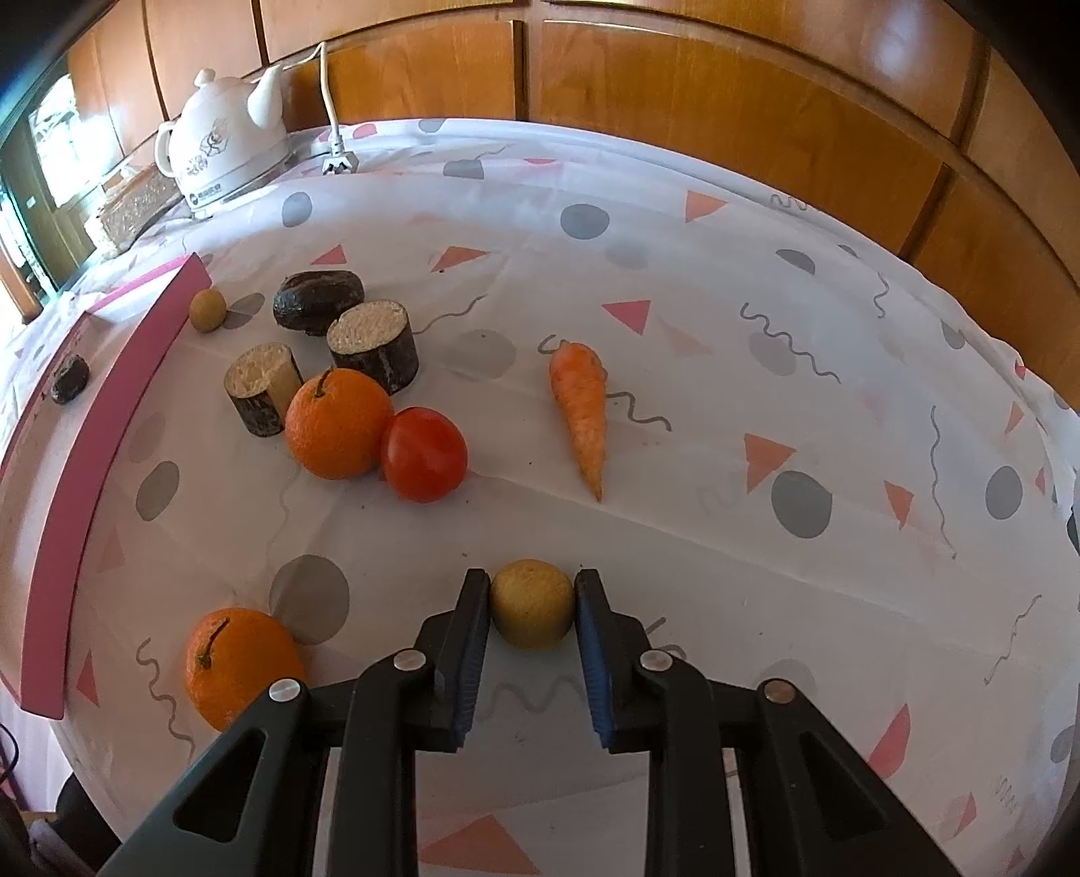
If I drag the small yellow-brown round fruit at (532,612) straight away from the dark fruit at (318,301), which way does it move in the image, left or right?
right
Which border of the frame, left or right, lies nearest the dark fruit at (318,301)?
left
